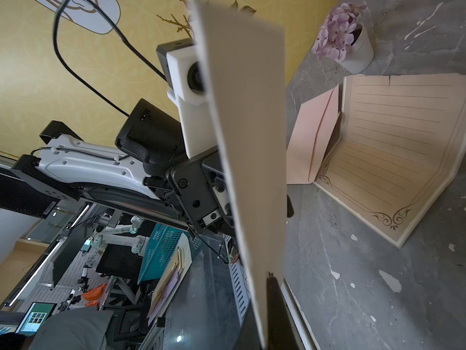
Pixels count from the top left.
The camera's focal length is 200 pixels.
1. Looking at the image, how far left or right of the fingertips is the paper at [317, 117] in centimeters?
12.2 cm right, more or less.
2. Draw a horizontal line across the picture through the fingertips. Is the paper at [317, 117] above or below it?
In the picture, the paper at [317, 117] is above the fingertips.
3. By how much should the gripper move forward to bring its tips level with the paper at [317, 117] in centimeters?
Around 39.5 cm forward.
